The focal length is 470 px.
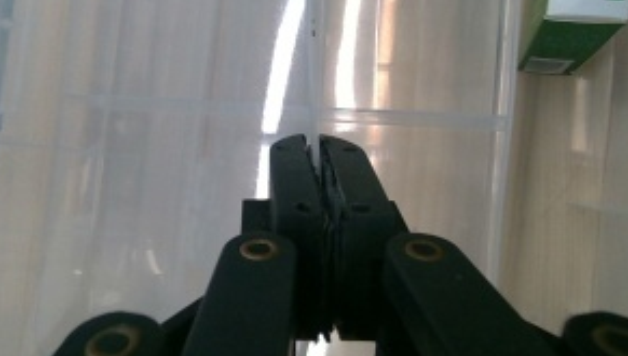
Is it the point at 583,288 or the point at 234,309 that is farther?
the point at 583,288

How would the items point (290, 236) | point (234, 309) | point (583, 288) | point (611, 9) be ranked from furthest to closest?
point (583, 288) → point (611, 9) → point (290, 236) → point (234, 309)

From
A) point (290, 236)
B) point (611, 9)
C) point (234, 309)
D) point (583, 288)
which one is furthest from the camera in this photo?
point (583, 288)

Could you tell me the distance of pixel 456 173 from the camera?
284 mm

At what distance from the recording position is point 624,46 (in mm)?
262

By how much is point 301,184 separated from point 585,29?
157 millimetres

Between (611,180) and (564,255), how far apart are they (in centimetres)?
4.7

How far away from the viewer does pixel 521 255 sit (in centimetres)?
27.6

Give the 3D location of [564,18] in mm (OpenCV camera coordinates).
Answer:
(94, -61, 184)

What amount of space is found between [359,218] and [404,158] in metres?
0.22

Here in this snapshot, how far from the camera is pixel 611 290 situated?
0.27m

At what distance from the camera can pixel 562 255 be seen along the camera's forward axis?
0.27 meters

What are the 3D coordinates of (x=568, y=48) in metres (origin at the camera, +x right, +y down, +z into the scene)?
(0.113, -0.058, 0.218)

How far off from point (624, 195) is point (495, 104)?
7.9 cm

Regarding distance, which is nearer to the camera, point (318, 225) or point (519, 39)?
point (318, 225)

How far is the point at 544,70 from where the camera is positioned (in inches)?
10.32

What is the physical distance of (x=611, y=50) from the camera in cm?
26.3

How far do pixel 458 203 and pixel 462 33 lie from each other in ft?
0.33

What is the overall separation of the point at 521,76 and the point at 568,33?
0.08m

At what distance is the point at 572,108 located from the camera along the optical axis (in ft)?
0.88

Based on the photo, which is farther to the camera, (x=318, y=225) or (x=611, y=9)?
(x=611, y=9)

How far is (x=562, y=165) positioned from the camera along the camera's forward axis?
270 mm

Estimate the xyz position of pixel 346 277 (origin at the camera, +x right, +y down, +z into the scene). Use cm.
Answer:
(0.5, 1.7, 8.3)
